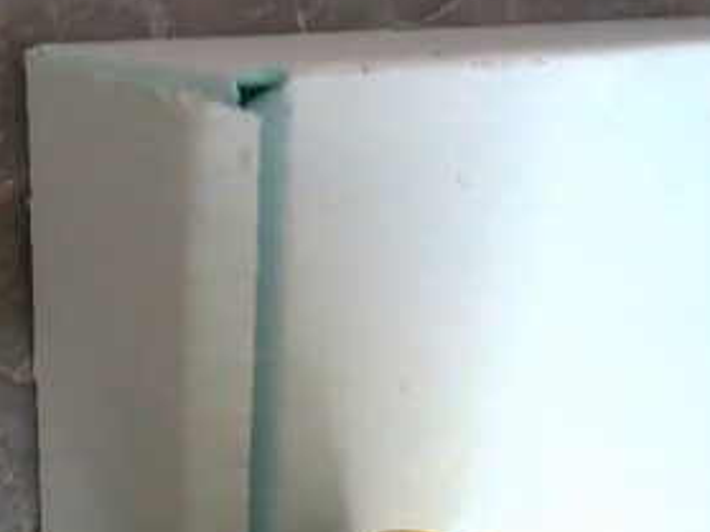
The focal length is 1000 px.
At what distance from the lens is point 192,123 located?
7.8 cm

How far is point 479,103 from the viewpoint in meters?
0.097

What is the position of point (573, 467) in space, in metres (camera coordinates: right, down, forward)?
(0.024, 0.023, 0.121)

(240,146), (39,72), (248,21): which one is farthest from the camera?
(248,21)

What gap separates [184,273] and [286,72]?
0.019m

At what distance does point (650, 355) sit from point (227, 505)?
0.060 metres

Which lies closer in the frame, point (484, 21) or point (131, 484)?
point (131, 484)

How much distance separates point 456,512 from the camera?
109mm

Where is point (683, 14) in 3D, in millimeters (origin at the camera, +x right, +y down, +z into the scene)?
(56, -44, 184)

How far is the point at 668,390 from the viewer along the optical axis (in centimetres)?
13.0

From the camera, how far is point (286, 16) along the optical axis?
0.129 meters

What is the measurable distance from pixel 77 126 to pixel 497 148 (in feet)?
0.134

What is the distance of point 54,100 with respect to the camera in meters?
0.100

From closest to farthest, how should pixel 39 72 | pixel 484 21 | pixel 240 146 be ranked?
pixel 240 146 → pixel 39 72 → pixel 484 21

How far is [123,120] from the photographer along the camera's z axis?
0.288ft

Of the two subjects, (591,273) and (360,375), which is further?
(591,273)

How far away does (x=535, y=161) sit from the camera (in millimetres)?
104

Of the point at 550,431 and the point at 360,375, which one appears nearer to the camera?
the point at 360,375

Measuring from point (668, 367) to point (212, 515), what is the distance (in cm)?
6.5

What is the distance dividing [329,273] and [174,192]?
1.6cm

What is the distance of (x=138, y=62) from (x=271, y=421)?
0.034 metres

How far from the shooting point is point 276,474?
0.090 meters

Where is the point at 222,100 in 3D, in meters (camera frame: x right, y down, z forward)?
(-0.011, -0.013, 0.080)
